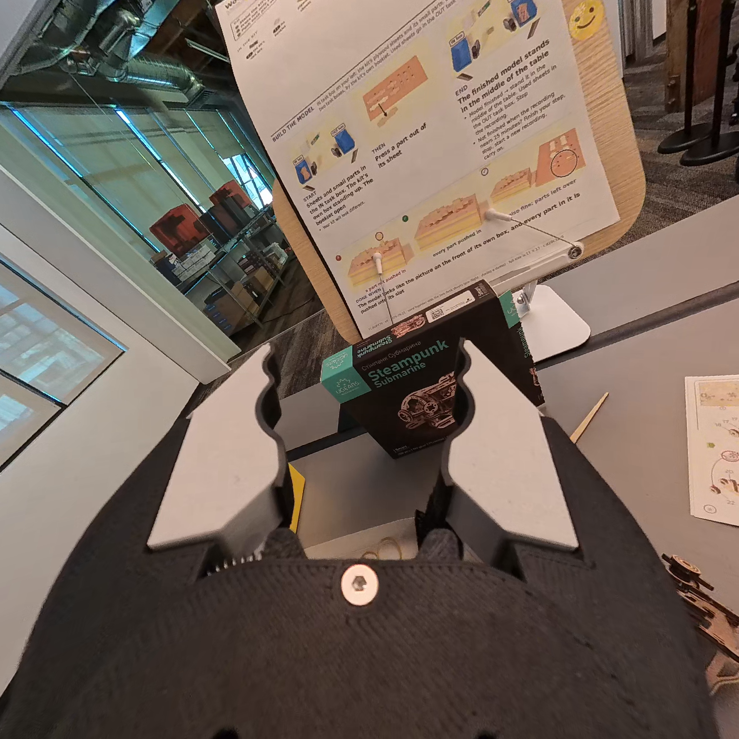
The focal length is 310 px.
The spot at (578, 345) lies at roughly 39cm from the camera.
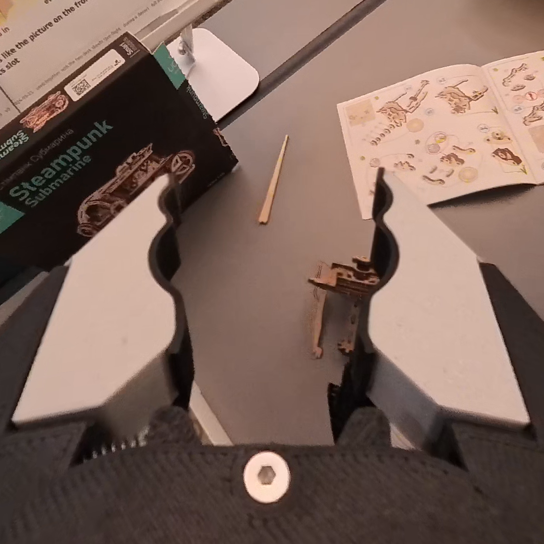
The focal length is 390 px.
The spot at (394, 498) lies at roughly 5cm from the camera.
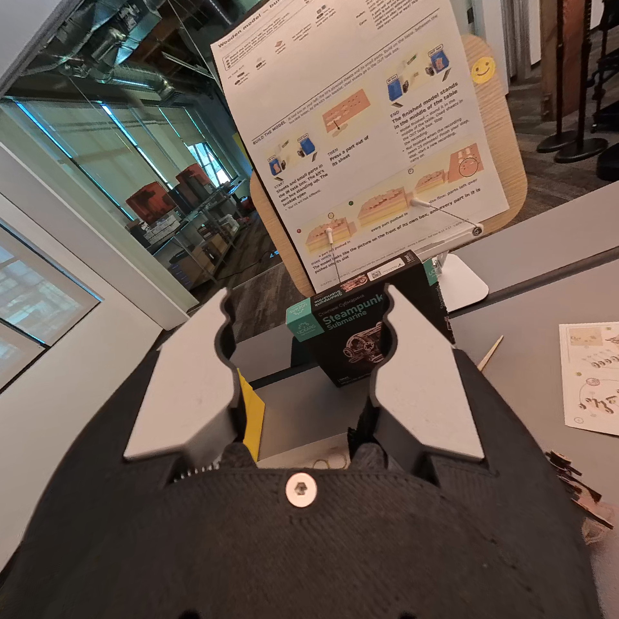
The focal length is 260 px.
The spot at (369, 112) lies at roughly 33cm from the camera.
